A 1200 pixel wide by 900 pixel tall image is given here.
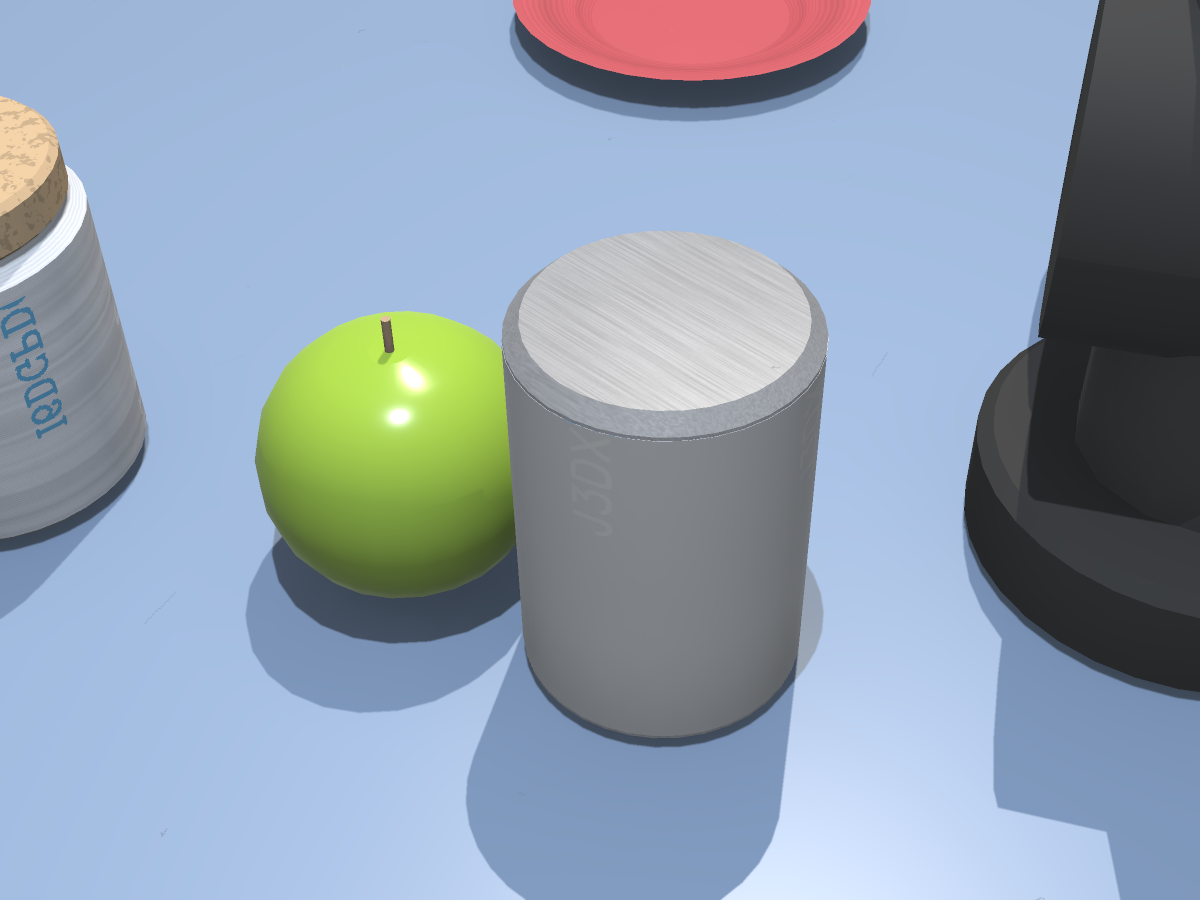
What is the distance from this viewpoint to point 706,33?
0.68 meters

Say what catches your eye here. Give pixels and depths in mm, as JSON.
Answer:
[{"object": "can", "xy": [663, 476], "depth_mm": 354}]

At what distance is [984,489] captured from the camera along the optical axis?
448 millimetres

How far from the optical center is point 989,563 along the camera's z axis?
1.484 ft

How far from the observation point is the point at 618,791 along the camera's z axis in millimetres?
408

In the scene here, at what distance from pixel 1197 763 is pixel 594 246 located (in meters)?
0.20

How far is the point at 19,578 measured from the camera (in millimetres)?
466

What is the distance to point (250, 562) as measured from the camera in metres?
0.47

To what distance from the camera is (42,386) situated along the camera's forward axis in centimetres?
44.6

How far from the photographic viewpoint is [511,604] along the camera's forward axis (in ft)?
1.49

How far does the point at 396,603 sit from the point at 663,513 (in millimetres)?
121

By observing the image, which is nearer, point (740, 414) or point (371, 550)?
point (740, 414)

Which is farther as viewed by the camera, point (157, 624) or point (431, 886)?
point (157, 624)

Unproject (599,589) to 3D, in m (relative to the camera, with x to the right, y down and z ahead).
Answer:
(0.000, 0.032, 0.383)

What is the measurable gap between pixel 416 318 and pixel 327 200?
0.18 m

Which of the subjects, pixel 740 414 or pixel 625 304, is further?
pixel 625 304

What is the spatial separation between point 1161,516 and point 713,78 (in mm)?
283

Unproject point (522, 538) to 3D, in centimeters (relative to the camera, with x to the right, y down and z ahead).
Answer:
(-1.9, 2.2, 40.0)
